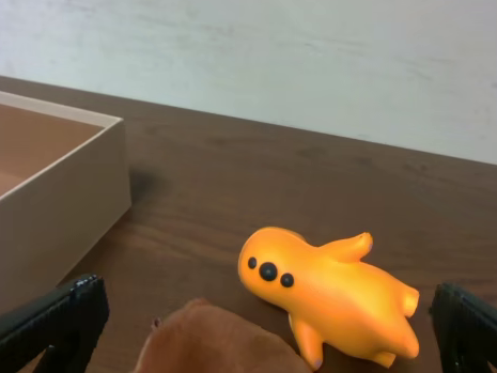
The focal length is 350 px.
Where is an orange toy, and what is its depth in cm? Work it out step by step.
Pixel: (346, 301)
Edge pixels: (263, 298), (417, 298)
Span in the image = 417 - 263 = 154 px
Real span ~ 11.3 cm
Depth = focal length * real span / span in the image = 350 * 11.3 / 154 = 25.7 cm
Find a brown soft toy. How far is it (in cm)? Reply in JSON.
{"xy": [203, 341], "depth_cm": 19.3}
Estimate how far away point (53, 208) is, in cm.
25.9
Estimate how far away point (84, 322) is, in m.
0.087
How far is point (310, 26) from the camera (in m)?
0.528
